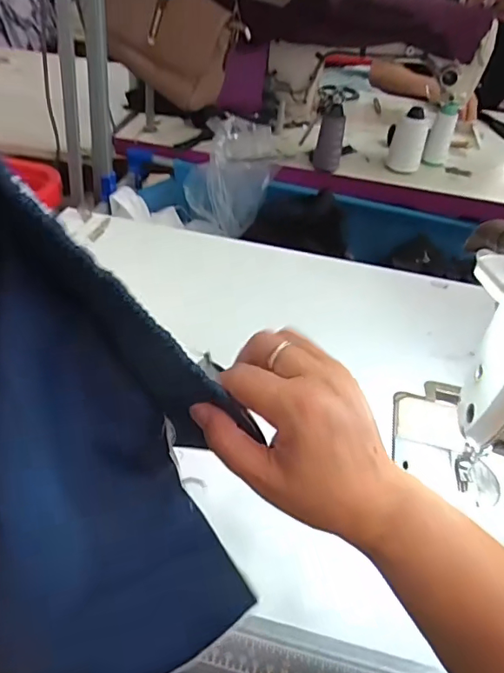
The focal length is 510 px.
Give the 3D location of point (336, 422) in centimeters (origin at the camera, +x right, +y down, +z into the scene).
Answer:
(4.4, 4.5, 26.5)

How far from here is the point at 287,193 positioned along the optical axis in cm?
91.8

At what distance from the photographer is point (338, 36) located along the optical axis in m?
1.01

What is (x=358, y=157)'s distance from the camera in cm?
100.2

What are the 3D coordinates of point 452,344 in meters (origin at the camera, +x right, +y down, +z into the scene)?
(0.234, 0.010, 0.595)

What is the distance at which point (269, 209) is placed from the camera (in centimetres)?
95.5

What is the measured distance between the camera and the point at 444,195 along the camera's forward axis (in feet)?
3.41

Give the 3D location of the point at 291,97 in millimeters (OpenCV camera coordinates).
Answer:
(85, -514, 1094)

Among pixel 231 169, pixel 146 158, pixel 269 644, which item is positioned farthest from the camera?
pixel 146 158

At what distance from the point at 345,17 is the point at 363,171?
29.3cm

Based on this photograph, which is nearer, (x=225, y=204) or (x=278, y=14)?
(x=225, y=204)

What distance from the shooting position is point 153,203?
988 millimetres

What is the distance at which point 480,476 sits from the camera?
47.9cm

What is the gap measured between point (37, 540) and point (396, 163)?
0.89 metres

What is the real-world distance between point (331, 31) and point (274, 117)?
0.19 meters

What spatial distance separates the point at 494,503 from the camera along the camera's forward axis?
0.47m

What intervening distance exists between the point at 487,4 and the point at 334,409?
1066 mm

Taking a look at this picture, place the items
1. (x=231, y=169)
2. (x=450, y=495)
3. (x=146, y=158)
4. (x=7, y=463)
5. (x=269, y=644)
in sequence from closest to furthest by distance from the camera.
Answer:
(x=7, y=463)
(x=269, y=644)
(x=450, y=495)
(x=231, y=169)
(x=146, y=158)

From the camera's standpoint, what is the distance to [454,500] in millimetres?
468

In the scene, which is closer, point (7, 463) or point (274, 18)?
point (7, 463)

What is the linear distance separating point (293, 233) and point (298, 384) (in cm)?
72.6

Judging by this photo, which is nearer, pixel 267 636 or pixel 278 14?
pixel 267 636
